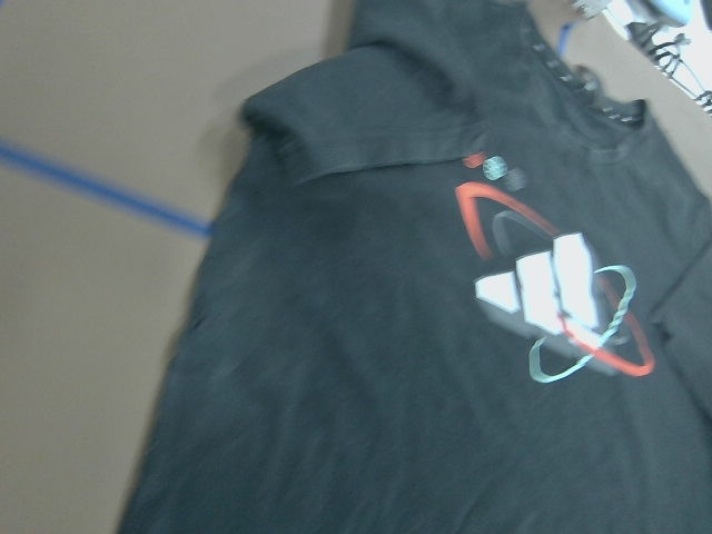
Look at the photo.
What is the distance between the camera and the spot at pixel x=294, y=473? Use centimeters. Round it. Leave out the unit.
28
Is the spot at pixel x=92, y=297 nearer to the point the photo was taken from than the spot at pixel x=682, y=288?
yes
Which one's nearer, the spot at pixel x=458, y=352 or the spot at pixel x=286, y=452?
spot at pixel x=286, y=452
Give the depth of the spot at pixel x=559, y=339 relative to the camera. Use centimeters. Round it. Leave out the unit.
40
